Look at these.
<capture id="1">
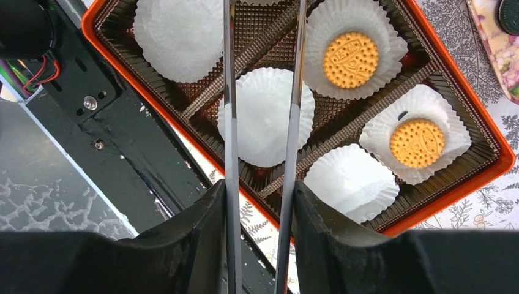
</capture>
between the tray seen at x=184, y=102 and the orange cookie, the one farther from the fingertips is the orange cookie.
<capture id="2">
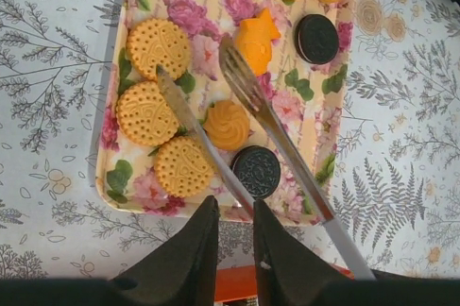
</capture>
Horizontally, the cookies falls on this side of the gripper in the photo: left
